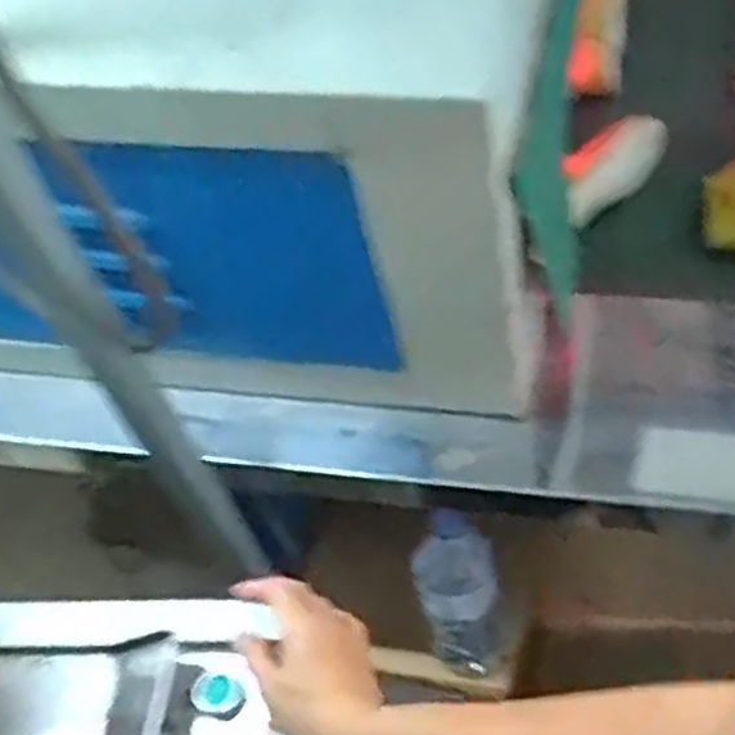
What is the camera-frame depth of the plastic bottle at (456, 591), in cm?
110.3
